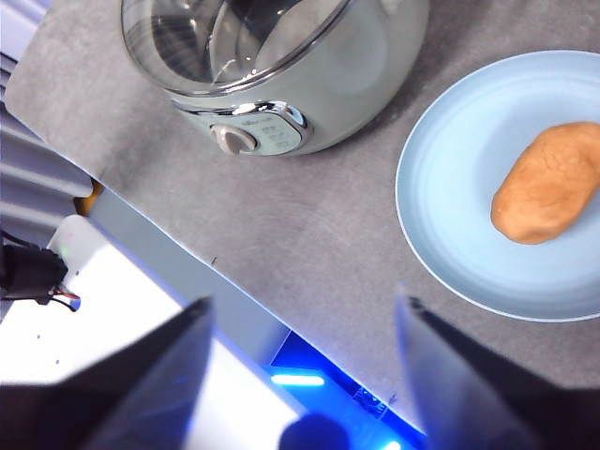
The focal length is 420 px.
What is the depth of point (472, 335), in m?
0.318
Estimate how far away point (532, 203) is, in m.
0.269
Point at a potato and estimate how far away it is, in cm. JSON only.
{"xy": [548, 183], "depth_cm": 26.7}
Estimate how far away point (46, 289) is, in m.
0.530
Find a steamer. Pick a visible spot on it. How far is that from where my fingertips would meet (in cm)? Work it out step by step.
Where the fingertips would meet: at (307, 305), depth ≈ 13.4 cm
Steamer: at (356, 76), depth ≈ 31.8 cm
Forward = object depth - fingertip depth = 31.8 - 13.4 = 18.4 cm
Right of the fingertips ≈ 3.7 cm
Down from the fingertips ≈ -13.7 cm
Distance = √(forward² + right² + down²) = √(18.4² + 3.7² + (-13.7)²) = 23.2 cm
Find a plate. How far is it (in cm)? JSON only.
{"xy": [450, 216], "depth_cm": 34.0}
